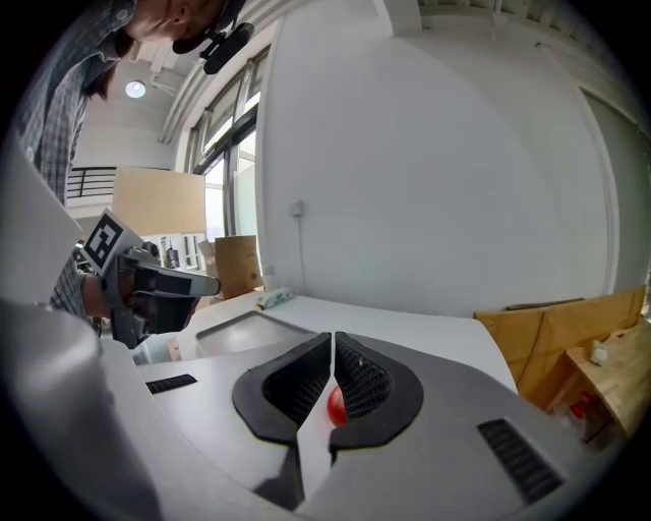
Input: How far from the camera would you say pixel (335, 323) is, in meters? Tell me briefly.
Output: The z-distance from the camera to pixel (335, 323) is 0.526 meters.
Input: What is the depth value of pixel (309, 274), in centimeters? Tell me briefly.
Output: From the viewpoint of this photo, pixel (309, 274) is 90.4 centimeters away.
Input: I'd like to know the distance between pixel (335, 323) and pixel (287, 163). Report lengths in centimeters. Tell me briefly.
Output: The Euclidean distance from pixel (335, 323) to pixel (287, 163) measures 95.4 centimeters.
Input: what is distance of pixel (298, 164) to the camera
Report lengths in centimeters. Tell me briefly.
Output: The distance between the lens and pixel (298, 164) is 82.8 centimeters.
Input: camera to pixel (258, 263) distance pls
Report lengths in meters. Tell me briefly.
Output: The range from the camera to pixel (258, 263) is 1.192 meters.
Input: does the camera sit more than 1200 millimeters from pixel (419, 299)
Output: nope
